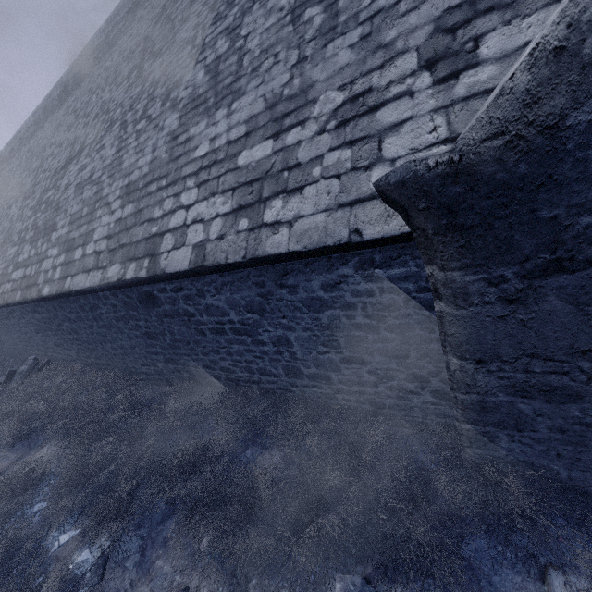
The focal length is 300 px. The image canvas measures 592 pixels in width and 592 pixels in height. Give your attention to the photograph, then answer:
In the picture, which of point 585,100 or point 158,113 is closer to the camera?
point 585,100

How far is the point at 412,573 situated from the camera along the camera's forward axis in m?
2.59

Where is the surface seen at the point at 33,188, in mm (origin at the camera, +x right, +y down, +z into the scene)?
(-9025, -3709, 10188)

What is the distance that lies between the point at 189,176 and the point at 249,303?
6.76 feet

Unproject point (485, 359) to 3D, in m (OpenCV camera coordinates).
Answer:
(1.47, 0.49, 2.29)

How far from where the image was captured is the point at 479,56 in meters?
2.23

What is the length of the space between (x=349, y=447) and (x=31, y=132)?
18689 millimetres

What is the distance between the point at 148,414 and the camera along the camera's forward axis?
6.32 meters

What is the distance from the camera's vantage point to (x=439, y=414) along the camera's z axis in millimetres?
3465

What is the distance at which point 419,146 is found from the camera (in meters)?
2.34

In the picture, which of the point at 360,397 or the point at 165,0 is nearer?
the point at 360,397

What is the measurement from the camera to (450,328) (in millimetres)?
2293

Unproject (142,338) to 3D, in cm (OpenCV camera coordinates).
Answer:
(-308, 85, 596)

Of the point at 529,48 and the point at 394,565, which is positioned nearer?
the point at 529,48

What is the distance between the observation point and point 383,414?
393cm

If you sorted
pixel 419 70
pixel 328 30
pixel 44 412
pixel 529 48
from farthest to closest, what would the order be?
pixel 44 412, pixel 328 30, pixel 419 70, pixel 529 48

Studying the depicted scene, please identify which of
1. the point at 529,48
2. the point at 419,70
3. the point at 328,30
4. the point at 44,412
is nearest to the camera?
the point at 529,48

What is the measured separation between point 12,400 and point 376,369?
1091 centimetres

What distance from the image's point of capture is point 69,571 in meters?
3.90

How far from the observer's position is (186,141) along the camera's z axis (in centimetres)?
450

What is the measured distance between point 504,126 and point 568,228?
2.18 ft

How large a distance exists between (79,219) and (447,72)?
23.6 ft

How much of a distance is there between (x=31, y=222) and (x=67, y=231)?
140 inches
